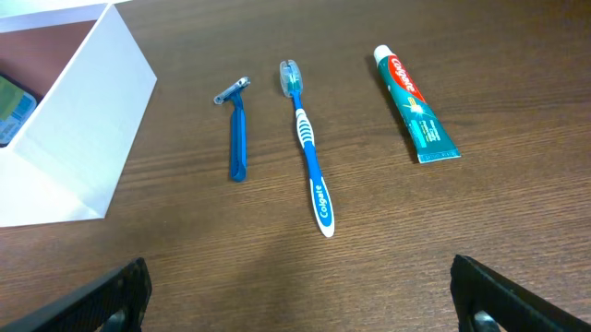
Q1. Depth to point column 305, row 209, please. Use centimeters. Round it. Say it as you would aloud.
A1. Twenty-four centimetres.

Q2. Who's closer to the camera, point column 459, row 230 or point column 27, row 77?
A2. Point column 459, row 230.

Q3. What distance is point column 377, row 82 from the camera at (centimeters)? Round it. Say it as you would aloud.
A3. Thirty-one centimetres.

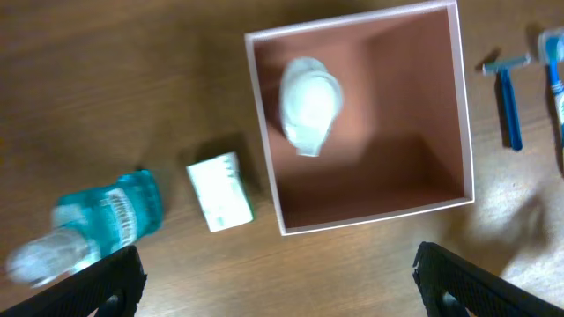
Q4. Depth to point column 457, row 275, please. Use centimeters. Round it. Say it as you would aloud.
A4. Seven centimetres.

Q5. Who's closer to the camera, point column 107, row 246 or point column 71, row 64?
A5. Point column 107, row 246.

Q6. What distance is point column 468, row 266 from the camera at (centimeters)? Round it. Say it as you would aloud.
A6. Seven centimetres.

